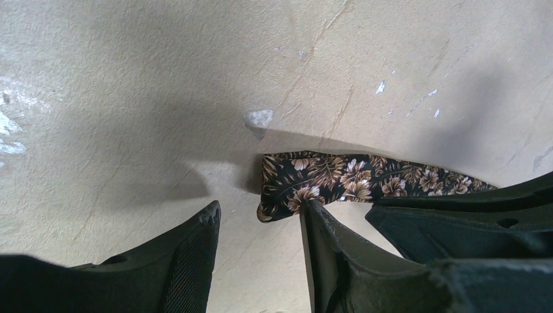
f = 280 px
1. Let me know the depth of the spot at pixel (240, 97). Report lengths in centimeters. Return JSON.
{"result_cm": 13.9}
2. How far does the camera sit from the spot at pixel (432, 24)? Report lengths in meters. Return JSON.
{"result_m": 0.173}
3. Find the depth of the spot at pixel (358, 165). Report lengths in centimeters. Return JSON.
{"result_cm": 18.8}
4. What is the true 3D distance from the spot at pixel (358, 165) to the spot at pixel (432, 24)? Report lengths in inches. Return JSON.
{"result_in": 3.9}
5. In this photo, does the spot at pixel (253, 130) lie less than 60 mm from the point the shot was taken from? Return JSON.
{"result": false}
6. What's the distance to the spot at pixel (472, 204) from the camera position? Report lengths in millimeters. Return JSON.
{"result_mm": 171}
